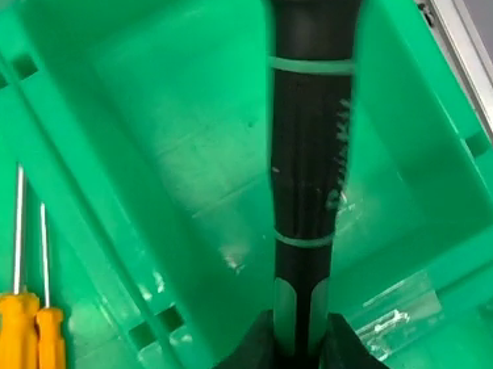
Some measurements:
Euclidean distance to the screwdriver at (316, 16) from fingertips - 93 millimeters
